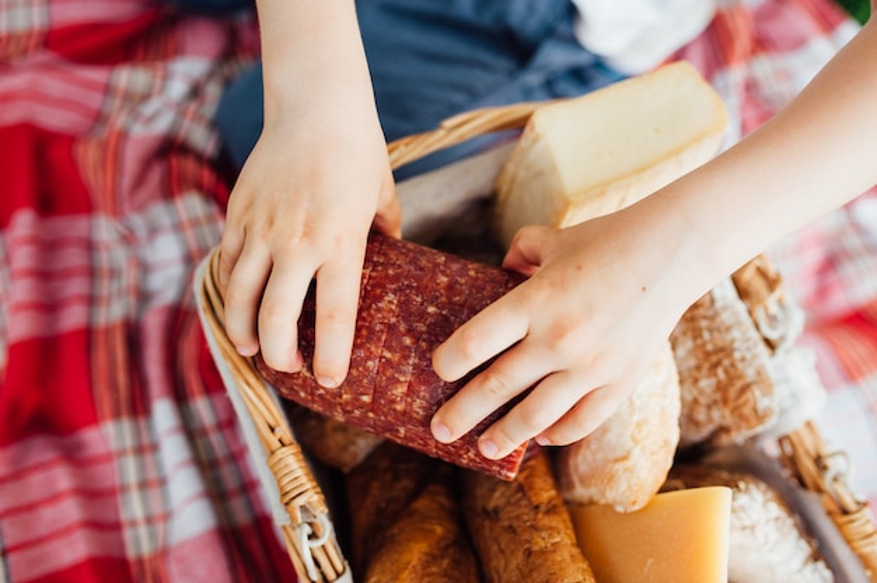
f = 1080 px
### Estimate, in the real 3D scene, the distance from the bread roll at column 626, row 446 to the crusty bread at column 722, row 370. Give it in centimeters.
Looks like 7.7 cm.

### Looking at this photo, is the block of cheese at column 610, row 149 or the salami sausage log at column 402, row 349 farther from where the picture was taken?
Farther: the block of cheese

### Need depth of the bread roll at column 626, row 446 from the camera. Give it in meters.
That's 0.513 m.

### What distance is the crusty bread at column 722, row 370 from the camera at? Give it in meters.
The depth is 0.554 m.

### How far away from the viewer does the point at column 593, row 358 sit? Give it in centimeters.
Depth: 44.2 cm.

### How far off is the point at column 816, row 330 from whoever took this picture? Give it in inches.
That's 29.0 in.

